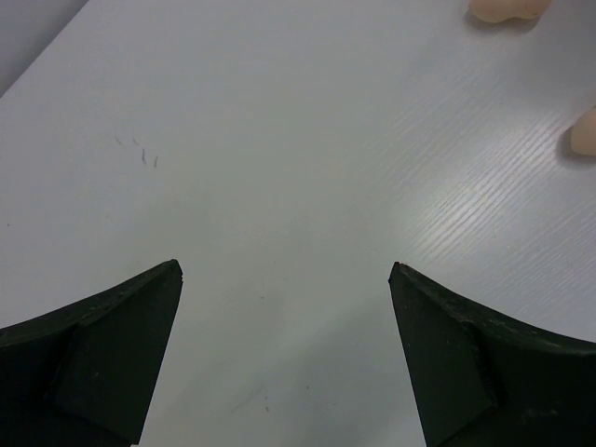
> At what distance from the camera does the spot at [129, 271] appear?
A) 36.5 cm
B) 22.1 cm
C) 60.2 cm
A
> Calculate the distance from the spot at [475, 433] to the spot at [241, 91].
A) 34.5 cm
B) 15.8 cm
A
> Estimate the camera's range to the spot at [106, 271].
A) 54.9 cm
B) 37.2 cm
B
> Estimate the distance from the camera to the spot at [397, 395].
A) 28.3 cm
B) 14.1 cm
A
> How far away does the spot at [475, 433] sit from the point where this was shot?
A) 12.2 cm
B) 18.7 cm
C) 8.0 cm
C
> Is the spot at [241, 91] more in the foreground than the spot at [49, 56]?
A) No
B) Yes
B
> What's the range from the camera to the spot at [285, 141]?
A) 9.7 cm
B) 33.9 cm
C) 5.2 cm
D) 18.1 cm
B
